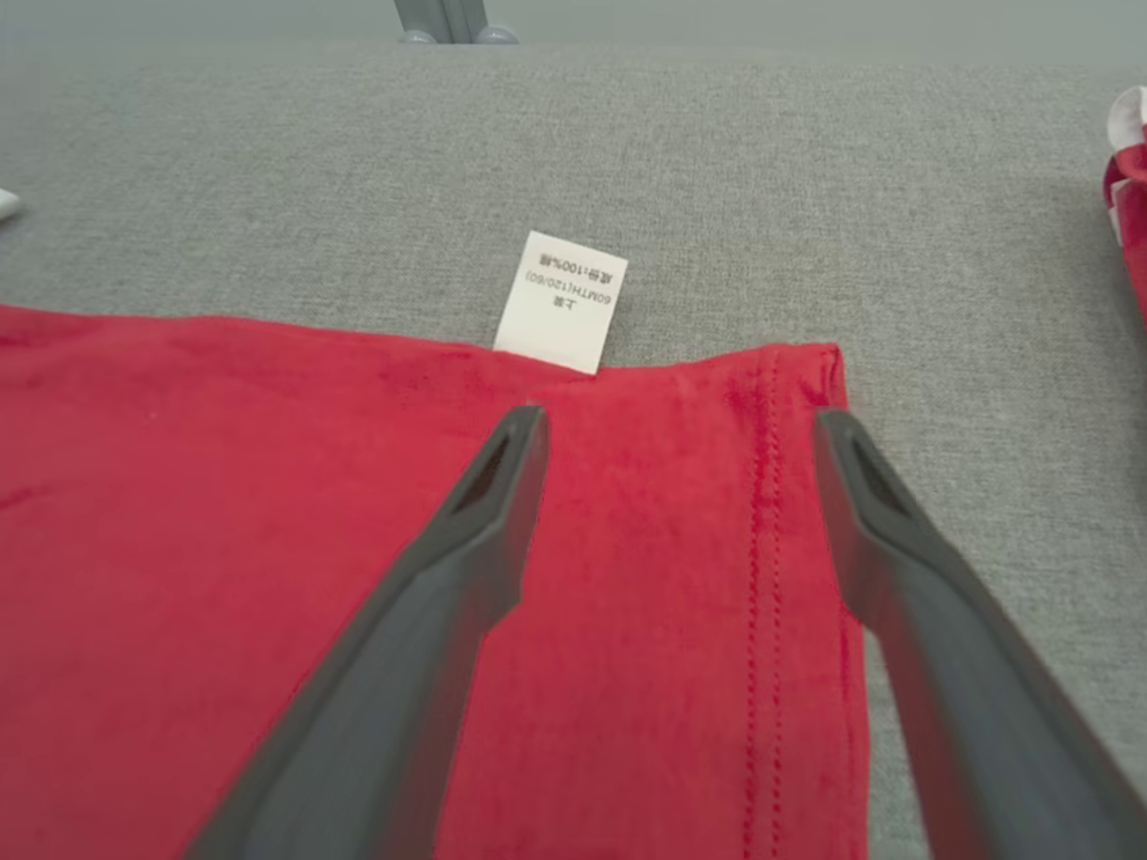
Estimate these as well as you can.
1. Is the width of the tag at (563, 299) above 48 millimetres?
no
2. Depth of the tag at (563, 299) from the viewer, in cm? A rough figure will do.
Relative to the camera, the tag at (563, 299) sits at a depth of 17 centimetres.
